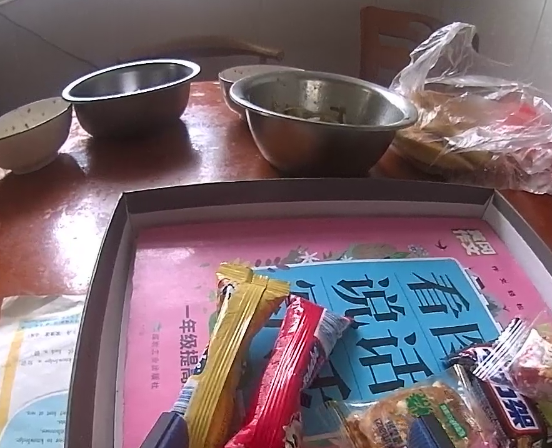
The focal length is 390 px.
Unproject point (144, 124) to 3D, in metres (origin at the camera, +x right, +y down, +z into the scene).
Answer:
(-0.145, -0.116, 0.407)

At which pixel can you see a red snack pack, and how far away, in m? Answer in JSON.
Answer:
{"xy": [286, 391], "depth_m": 0.142}

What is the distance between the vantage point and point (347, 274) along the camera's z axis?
0.794 ft

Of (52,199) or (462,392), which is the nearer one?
(462,392)

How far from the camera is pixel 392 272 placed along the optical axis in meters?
0.247

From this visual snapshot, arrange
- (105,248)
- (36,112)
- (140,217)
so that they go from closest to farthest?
1. (105,248)
2. (140,217)
3. (36,112)

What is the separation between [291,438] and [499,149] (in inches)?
12.25

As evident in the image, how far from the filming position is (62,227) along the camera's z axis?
289 millimetres

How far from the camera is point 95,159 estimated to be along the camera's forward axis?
0.387 meters

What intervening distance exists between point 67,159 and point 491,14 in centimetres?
124.3

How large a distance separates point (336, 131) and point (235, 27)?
1033 millimetres

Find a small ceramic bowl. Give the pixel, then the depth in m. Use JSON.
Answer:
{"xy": [26, 133], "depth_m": 0.328}

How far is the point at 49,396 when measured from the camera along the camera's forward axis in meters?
0.168

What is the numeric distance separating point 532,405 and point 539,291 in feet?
0.408

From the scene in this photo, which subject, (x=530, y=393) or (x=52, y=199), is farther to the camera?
(x=52, y=199)

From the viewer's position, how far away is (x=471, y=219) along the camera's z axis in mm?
308

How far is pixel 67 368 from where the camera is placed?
18.3 cm

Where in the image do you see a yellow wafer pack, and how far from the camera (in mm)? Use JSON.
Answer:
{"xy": [226, 366], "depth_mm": 148}

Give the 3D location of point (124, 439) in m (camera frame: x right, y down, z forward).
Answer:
(-0.071, 0.093, 0.145)

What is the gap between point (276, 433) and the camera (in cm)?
12.8

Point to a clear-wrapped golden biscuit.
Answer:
(386, 435)

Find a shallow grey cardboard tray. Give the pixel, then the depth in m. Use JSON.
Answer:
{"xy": [98, 291], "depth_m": 0.190}

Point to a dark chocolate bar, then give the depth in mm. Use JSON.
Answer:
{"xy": [511, 410], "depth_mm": 147}
